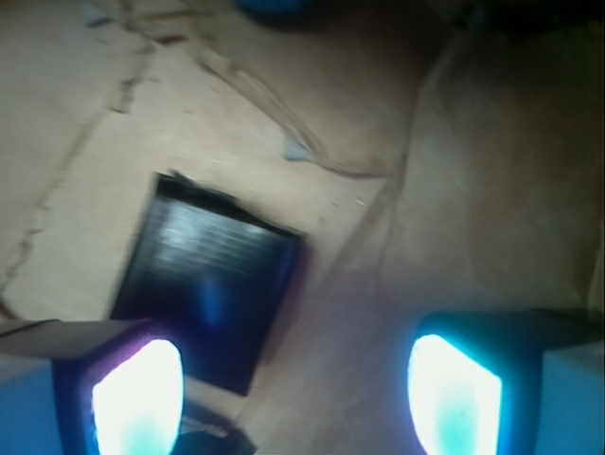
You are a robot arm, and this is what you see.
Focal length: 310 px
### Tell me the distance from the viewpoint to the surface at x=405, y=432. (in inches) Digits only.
4.1

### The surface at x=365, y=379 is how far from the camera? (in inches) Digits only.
4.1

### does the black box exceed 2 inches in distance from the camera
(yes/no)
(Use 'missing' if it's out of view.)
Yes

